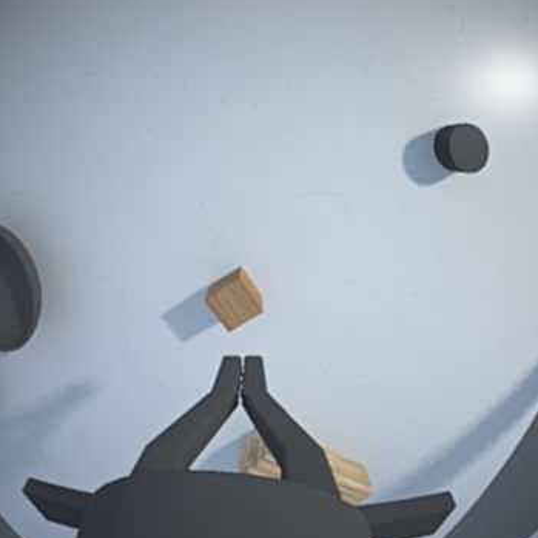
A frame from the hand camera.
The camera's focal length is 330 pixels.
If the end effector should aim straight at the block seen at (235, 299), what in-plane move is needed? Measure in inches. -> 0.3 inches to the left, then 0.1 inches up.
What's the straight-line gap from fingertip to the cap? Measure in inches. -> 7.1 inches.
Relative to where the hand is now, is the point at (216, 3) left or right? -> Left.
The point at (346, 440): how far above or below the gripper axis, as the wrist camera sees it? Measure in inches. -> 6.0 inches down.
Forward distance along the gripper's pointing direction, fingertips to the block seen at (235, 299)? Measure in inches. -> 2.4 inches.
